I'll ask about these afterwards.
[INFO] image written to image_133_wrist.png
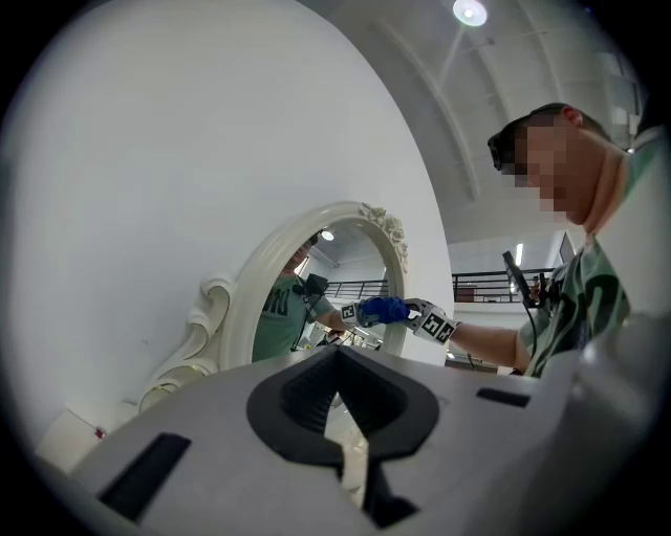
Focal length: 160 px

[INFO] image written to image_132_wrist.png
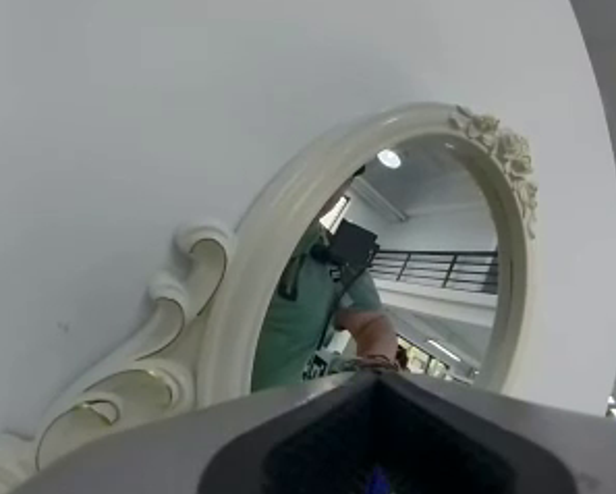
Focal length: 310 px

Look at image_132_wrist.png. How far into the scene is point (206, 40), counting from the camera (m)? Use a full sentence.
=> The estimated depth of point (206, 40) from the camera is 0.293 m.
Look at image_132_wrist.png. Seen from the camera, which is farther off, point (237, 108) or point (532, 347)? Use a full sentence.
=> Of point (237, 108) and point (532, 347), the one sitting further away is point (532, 347).
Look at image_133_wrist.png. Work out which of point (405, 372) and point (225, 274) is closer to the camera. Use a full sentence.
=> From the camera's viewpoint, the closer of point (405, 372) and point (225, 274) is point (405, 372).
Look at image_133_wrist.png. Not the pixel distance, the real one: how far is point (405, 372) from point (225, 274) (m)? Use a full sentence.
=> The real-world distance between point (405, 372) and point (225, 274) is approximately 0.252 m.
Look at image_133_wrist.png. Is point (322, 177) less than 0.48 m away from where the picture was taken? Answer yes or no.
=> yes
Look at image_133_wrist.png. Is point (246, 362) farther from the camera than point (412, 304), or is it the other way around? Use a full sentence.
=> Comparing point (246, 362) with point (412, 304), the object at greater depth is point (412, 304).
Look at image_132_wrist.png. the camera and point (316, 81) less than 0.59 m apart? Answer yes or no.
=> yes
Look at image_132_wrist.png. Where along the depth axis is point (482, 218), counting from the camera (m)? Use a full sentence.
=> Point (482, 218) has a depth from the camera of 0.524 m.
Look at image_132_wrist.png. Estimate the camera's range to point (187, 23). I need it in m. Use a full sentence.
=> The camera is separated from point (187, 23) by 0.284 m.
